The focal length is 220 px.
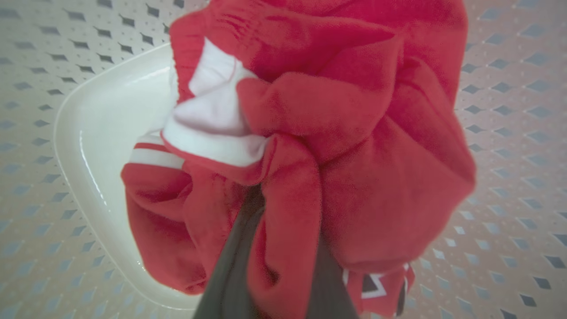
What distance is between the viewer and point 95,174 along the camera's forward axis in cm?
14.7

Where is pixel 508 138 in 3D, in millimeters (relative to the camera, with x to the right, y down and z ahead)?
(133, -9, 122)

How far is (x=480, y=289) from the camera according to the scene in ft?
0.42

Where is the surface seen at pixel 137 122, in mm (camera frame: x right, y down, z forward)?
(-101, -23, 152)

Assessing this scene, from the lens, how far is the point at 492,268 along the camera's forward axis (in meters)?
0.13

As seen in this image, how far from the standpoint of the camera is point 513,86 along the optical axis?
4.37 inches

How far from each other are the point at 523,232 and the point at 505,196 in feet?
0.07

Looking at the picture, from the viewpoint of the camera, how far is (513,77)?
0.359ft

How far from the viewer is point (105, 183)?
0.15 meters

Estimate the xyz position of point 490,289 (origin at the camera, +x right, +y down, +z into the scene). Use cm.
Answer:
(12.7, 8.2, 12.5)

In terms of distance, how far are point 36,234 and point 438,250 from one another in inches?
10.06

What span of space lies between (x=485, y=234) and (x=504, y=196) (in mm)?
30

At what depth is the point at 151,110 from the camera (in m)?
0.15

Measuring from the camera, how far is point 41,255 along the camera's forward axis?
110 millimetres

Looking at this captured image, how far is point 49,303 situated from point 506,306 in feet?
0.82

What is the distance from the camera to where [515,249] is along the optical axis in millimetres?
124
